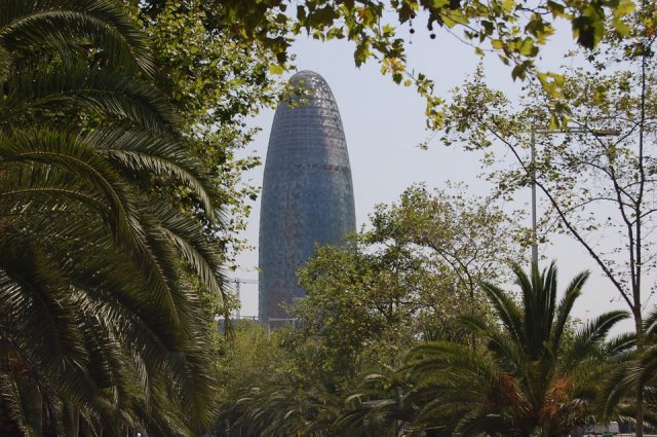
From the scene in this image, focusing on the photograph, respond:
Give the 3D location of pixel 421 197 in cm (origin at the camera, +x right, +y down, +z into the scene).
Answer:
(265, -59, 3275)

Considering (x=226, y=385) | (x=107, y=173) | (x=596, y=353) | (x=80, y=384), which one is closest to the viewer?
(x=107, y=173)

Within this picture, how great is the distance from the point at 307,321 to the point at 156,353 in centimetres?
3652

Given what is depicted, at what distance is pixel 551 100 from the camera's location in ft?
19.7

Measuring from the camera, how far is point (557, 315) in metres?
21.1

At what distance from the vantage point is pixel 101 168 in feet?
31.1

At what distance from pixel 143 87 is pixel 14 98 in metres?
1.40

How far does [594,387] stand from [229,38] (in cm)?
869

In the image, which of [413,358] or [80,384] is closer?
[80,384]

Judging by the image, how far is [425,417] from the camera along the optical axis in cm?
2370

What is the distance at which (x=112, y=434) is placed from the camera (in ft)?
70.5

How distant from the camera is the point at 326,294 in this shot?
1625 inches

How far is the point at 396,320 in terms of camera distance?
34.0 m

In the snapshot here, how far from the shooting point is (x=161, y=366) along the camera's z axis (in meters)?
11.6

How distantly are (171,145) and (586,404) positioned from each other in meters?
11.7

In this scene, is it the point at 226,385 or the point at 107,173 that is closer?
the point at 107,173

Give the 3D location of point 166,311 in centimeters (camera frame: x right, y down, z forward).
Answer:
(-154, 88, 1090)

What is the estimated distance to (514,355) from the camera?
21344 mm

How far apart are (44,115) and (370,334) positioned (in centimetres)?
2541

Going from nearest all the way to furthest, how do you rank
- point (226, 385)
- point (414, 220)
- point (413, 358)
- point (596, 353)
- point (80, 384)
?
point (80, 384)
point (596, 353)
point (413, 358)
point (414, 220)
point (226, 385)

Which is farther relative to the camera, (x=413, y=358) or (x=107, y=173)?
(x=413, y=358)

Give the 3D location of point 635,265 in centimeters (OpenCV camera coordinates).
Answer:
(528, 81, 1972)

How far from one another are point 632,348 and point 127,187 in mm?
14453
